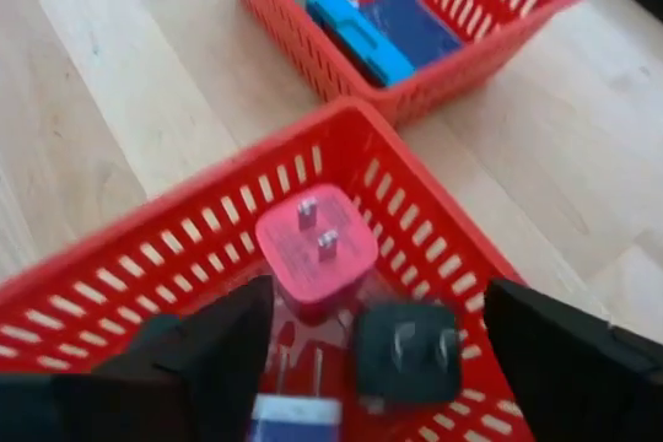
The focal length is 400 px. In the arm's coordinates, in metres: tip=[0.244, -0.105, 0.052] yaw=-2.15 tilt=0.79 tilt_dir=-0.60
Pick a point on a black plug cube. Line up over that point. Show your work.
Black plug cube: at (408, 350)
Spot straight below the gripper: (371, 303)
Error right in the picture ≈ 0.011 m
Error up in the picture ≈ -0.015 m
Picture right, in the arm's axes = (cos(yaw), sin(yaw)) = (cos(-2.15), sin(-2.15)) = (-0.547, -0.837)
Picture up, in the arm's axes = (-sin(yaw), cos(yaw)) = (0.837, -0.547)
Move = error right × picture right + error up × picture up = 0.011 × (-0.547, -0.837) + (-0.015) × (0.837, -0.547) = (-0.019, -0.001) m
New position = tip + move = (0.244, -0.105) + (-0.019, -0.001) = (0.225, -0.106) m
Distance to move = √((-0.019)² + (-0.001)²) = 0.019 m
Lined up to begin with (within 0.02 m)? 0.019 < 0.02, so yes
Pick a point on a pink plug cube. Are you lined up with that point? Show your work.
Pink plug cube: at (316, 251)
Spot straight below the gripper: (371, 303)
Error right in the picture ≈ -0.018 m
Error up in the picture ≈ 0.016 m
Picture right, in the arm's axes = (cos(yaw), sin(yaw)) = (cos(-2.15), sin(-2.15)) = (-0.547, -0.837)
Picture up, in the arm's axes = (-sin(yaw), cos(yaw)) = (0.837, -0.547)
Move = error right × picture right + error up × picture up = -0.018 × (-0.547, -0.837) + 0.016 × (0.837, -0.547) = (0.023, 0.006) m
New position = tip + move = (0.244, -0.105) + (0.023, 0.006) = (0.267, -0.099) m
Distance to move = √(0.023² + 0.006²) = 0.024 m
Lined up (within 0.02 m)? 0.024 ≥ 0.02, so no
